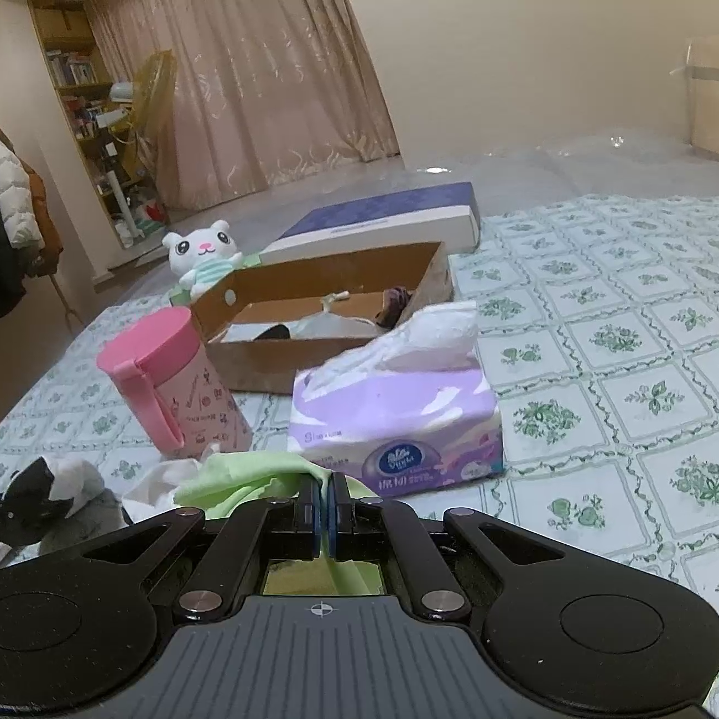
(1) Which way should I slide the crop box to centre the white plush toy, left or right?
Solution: left
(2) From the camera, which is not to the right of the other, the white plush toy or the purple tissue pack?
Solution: the white plush toy
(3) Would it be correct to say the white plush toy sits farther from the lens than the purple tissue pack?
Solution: yes
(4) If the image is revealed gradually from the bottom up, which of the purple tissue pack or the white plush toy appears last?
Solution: the white plush toy
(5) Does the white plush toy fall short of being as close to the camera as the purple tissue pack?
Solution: yes
